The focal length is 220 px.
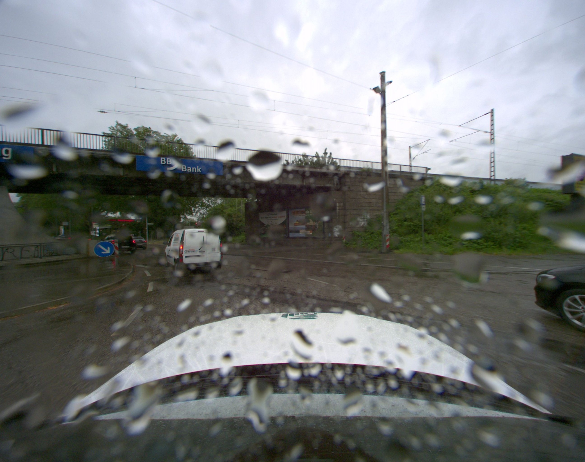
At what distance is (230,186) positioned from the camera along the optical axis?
17.9 m

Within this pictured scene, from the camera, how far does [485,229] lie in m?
13.5

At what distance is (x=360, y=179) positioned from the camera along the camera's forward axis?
1864 cm

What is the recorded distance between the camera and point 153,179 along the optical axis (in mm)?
14758

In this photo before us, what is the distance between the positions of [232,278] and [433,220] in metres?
14.6

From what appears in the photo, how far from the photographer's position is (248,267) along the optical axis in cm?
983

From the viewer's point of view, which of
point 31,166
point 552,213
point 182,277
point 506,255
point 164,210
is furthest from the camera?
point 164,210

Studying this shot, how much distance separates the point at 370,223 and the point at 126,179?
2003 cm

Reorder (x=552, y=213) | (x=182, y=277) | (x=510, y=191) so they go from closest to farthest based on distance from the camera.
(x=182, y=277)
(x=552, y=213)
(x=510, y=191)

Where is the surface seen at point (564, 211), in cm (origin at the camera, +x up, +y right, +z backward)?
(141, 2064, -1689)

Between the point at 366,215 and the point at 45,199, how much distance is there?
74.3 metres

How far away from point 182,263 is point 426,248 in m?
13.3

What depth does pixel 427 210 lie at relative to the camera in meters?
16.0

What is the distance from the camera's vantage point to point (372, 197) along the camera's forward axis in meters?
19.2

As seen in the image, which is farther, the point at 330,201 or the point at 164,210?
the point at 164,210

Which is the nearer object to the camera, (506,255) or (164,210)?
(506,255)

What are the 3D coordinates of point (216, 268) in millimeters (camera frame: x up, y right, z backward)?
(-1451, -3054, -8382)

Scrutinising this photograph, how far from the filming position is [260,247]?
801 inches

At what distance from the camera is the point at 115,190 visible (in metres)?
20.3

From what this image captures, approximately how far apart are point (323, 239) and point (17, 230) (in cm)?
1949

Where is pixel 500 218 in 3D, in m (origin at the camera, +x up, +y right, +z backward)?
(0.69, 13.38, -14.34)

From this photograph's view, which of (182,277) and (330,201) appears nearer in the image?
(182,277)

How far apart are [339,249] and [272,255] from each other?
5.21 m
